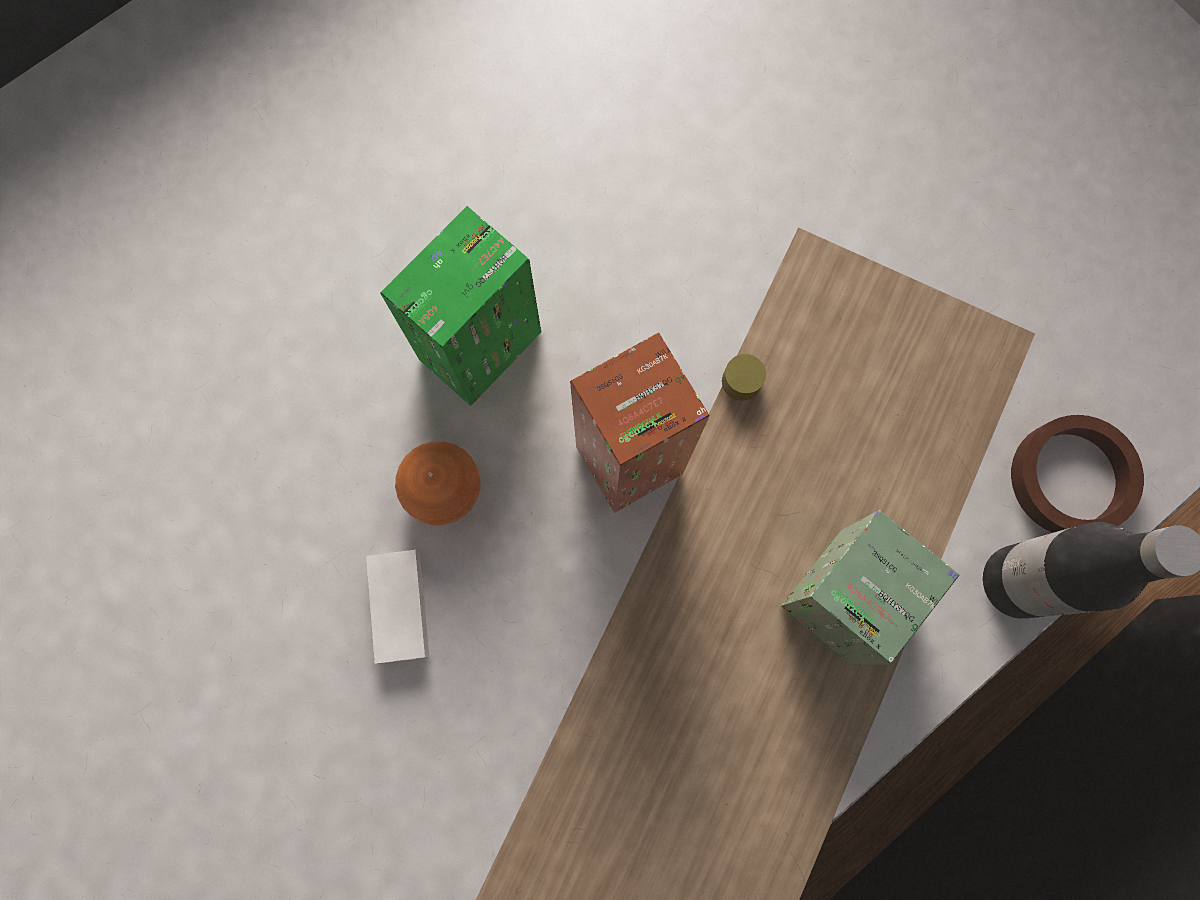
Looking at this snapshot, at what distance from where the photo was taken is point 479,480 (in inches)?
31.46

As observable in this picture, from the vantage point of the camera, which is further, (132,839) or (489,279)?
(132,839)

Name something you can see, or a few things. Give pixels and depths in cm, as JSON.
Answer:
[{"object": "block", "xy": [397, 606], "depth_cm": 79.0}]

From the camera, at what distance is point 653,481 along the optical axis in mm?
778

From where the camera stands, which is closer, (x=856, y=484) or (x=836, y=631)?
(x=836, y=631)

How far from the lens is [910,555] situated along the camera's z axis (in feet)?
2.32

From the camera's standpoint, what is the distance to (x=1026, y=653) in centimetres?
171.6

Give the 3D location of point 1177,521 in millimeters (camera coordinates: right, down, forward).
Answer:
(1018, 126, 1765)

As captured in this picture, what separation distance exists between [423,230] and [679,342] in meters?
0.25

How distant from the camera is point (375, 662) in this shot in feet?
2.56

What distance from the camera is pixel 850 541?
724 millimetres

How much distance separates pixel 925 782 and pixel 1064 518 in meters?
1.02

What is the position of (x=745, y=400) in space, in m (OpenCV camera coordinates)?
(0.123, -0.042, 0.848)

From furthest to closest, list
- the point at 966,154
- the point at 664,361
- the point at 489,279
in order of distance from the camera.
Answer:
1. the point at 966,154
2. the point at 489,279
3. the point at 664,361

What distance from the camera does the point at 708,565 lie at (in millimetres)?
819

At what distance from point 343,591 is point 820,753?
0.40 metres

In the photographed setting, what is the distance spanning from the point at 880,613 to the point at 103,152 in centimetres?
76.9

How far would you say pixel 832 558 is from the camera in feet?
2.44
